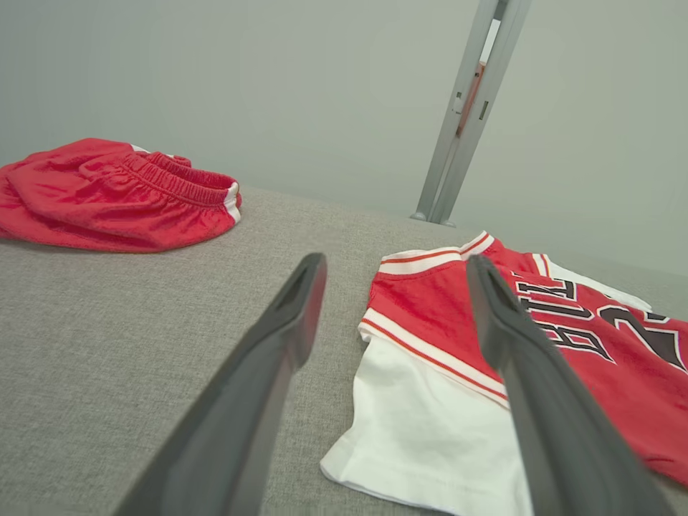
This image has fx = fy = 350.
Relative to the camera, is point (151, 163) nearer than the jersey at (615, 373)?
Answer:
No
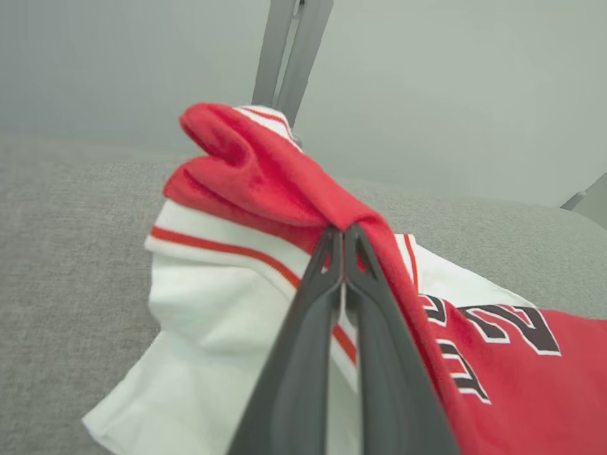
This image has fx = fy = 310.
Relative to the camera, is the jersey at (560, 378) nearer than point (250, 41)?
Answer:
Yes
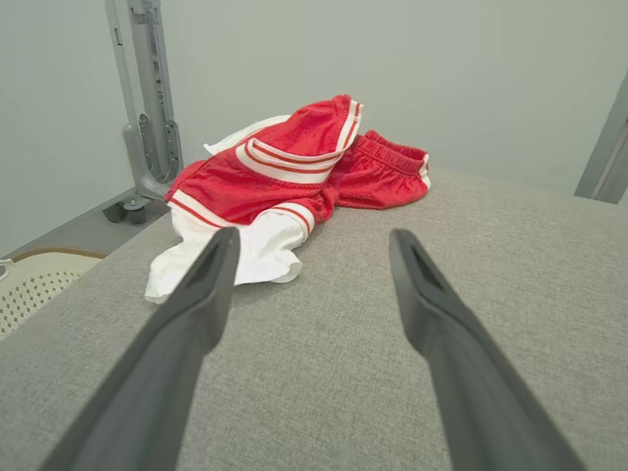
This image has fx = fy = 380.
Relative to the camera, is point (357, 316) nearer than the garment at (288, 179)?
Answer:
Yes
